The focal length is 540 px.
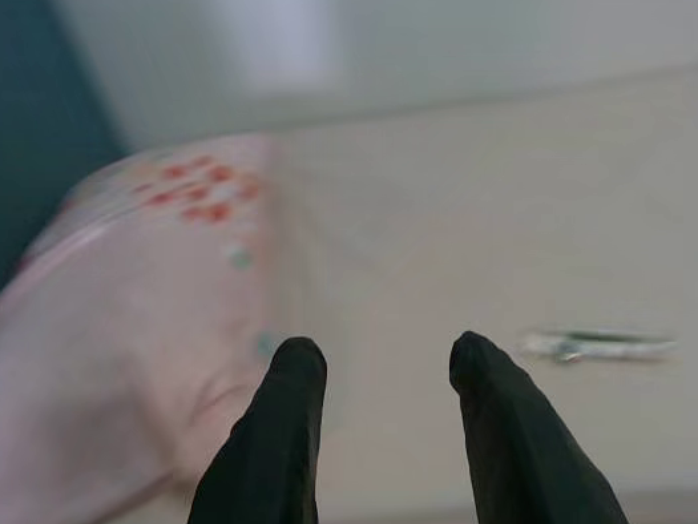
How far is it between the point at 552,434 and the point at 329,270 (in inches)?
28.22

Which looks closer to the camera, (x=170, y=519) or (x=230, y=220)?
(x=170, y=519)

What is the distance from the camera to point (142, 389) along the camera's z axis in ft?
1.60

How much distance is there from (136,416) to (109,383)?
5.0 centimetres

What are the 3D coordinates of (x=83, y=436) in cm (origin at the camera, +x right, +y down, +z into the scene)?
(-25.4, 16.7, 50.7)

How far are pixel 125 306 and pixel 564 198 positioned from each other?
63.7 centimetres

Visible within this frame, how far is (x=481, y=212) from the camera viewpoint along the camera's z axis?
2.727 feet

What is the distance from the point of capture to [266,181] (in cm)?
87.7

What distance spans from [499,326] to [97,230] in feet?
1.70

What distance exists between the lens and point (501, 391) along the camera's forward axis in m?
0.08

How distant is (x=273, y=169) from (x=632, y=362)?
69.8cm

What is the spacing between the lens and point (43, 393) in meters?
0.53

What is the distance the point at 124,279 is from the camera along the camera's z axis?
598mm

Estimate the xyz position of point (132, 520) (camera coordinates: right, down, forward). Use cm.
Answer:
(-22.1, 26.4, 54.0)

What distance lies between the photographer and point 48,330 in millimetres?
571

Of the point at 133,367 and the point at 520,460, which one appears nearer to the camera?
the point at 520,460

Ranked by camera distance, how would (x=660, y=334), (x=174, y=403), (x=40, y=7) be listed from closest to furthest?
(x=174, y=403) → (x=660, y=334) → (x=40, y=7)

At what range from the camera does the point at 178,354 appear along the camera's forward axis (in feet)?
1.65

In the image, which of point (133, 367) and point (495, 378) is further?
point (133, 367)

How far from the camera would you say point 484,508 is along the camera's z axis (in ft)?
0.26

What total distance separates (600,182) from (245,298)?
580 mm

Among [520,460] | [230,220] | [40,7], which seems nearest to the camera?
[520,460]

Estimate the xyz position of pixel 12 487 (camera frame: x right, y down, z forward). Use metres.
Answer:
(-0.330, 0.221, 0.518)
